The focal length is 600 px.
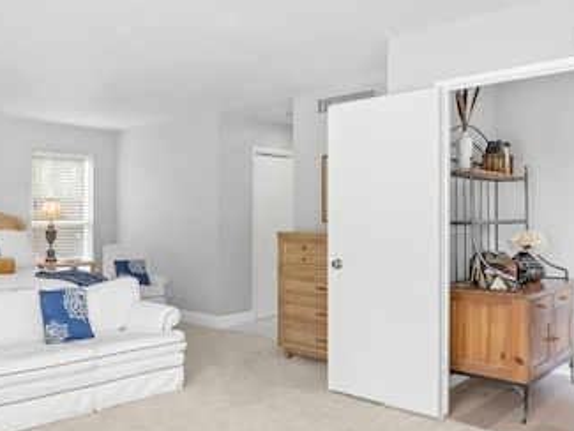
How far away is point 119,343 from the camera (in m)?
3.77

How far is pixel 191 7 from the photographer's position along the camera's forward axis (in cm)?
341

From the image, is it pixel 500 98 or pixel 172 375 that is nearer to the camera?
pixel 172 375

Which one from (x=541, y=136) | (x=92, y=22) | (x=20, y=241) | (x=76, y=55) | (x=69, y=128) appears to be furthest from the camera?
(x=69, y=128)

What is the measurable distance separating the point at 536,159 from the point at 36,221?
17.3 ft

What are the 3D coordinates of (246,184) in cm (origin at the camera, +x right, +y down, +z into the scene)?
(-50, -36, 700)

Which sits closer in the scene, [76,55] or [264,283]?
[76,55]

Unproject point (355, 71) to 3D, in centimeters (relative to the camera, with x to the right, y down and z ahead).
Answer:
(54, -118, 508)

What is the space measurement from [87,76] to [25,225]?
104 inches

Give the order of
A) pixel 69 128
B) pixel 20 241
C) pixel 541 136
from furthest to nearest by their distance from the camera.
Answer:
pixel 69 128
pixel 20 241
pixel 541 136

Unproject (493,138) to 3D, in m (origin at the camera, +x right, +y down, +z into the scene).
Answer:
(1.69, -0.64, 5.31)

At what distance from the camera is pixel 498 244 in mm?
5266

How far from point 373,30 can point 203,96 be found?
228 centimetres

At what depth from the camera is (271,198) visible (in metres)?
7.36

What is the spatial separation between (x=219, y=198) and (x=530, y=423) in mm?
3868

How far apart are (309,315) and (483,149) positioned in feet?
6.41

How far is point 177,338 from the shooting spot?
4.13 metres

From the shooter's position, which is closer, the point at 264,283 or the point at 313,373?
the point at 313,373

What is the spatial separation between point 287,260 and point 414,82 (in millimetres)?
1904

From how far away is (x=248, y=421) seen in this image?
360 cm

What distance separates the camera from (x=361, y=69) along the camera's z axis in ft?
16.5

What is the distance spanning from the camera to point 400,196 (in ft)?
12.9

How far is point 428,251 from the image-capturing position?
12.5 ft
